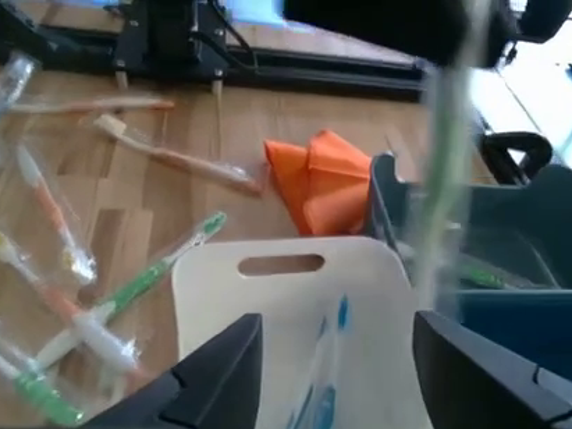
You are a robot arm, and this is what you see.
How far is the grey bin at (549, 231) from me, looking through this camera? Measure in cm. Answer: Along the camera's viewing axis, the grey bin is 41.1cm out.
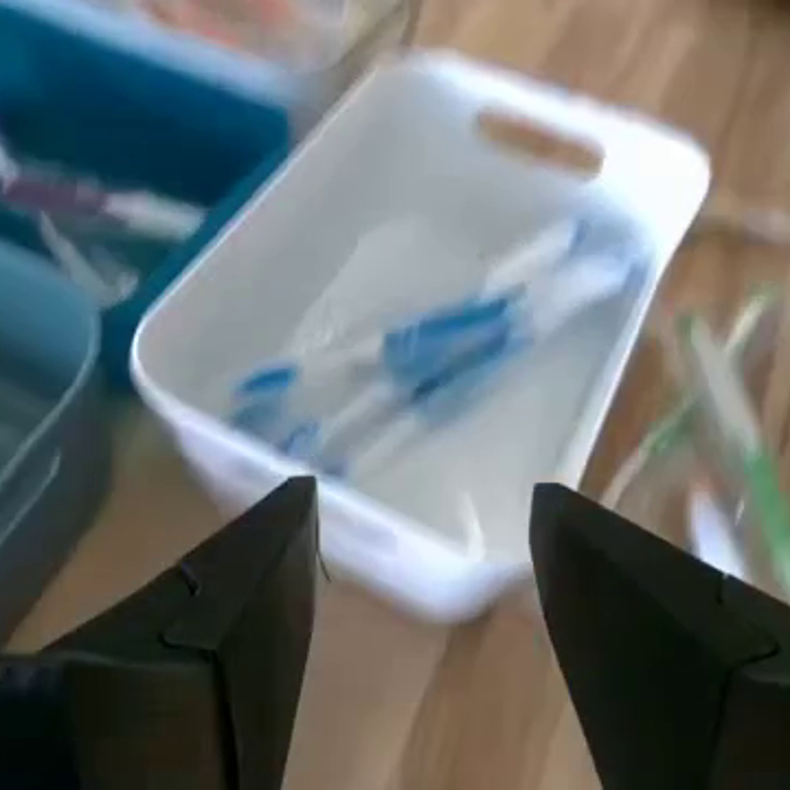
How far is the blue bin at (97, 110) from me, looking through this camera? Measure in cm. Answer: Along the camera's viewing axis, the blue bin at (97, 110) is 34.8cm out.
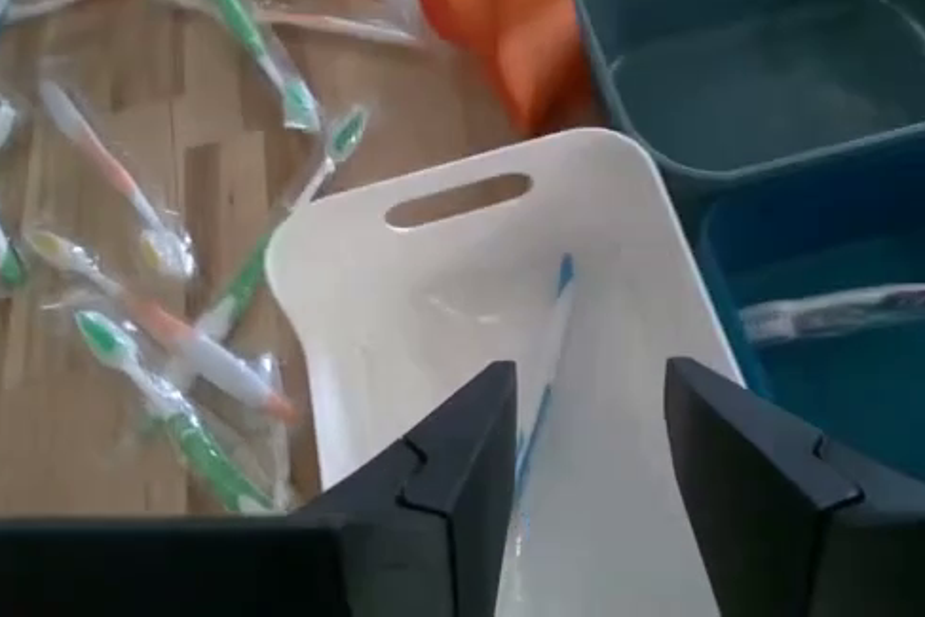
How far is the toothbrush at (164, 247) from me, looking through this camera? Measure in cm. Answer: Along the camera's viewing axis, the toothbrush at (164, 247) is 29.2cm out.
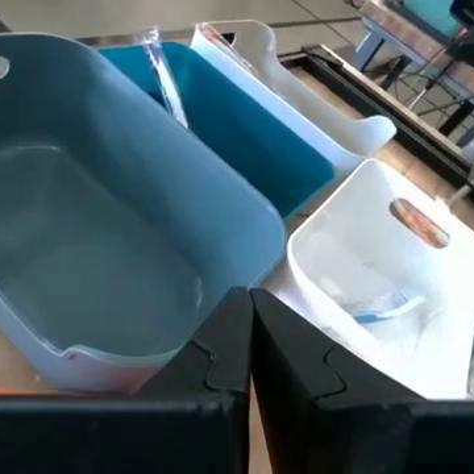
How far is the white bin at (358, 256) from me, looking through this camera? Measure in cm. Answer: Along the camera's viewing axis, the white bin at (358, 256) is 38.8cm out.
